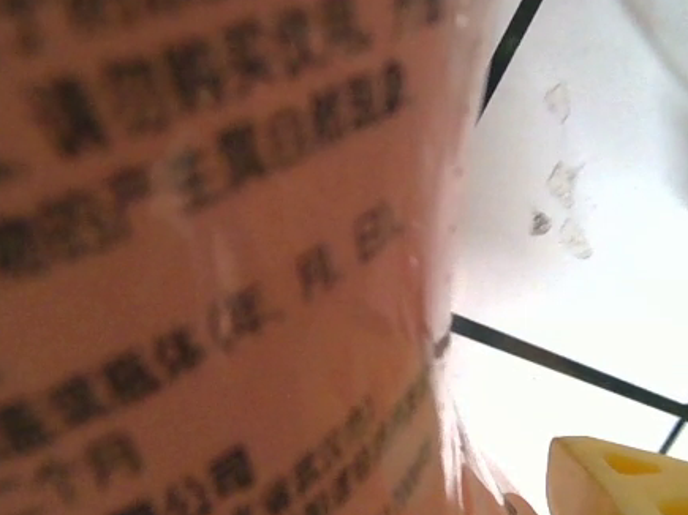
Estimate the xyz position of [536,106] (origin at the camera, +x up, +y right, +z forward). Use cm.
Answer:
(3.0, 3.8, 12.2)

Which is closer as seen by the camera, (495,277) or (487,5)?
(487,5)

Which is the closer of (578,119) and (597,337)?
(578,119)

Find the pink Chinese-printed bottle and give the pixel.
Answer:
(139, 231)

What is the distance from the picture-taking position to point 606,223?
13.7cm

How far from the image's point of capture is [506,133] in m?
0.122

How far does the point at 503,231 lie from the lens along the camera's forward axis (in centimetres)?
13.0

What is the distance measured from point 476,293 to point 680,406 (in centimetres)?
7.5

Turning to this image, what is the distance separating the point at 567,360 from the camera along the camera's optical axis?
5.82 inches

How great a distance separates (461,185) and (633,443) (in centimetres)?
9.3

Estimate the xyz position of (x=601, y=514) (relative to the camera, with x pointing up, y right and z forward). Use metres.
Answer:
(-0.030, 0.030, 0.074)

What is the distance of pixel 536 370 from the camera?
0.479 feet

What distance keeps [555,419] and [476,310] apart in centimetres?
4.1

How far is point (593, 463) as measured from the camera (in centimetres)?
7.9

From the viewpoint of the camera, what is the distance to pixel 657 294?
14.8 cm

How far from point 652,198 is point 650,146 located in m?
0.012

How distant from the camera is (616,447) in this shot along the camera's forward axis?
0.085 metres
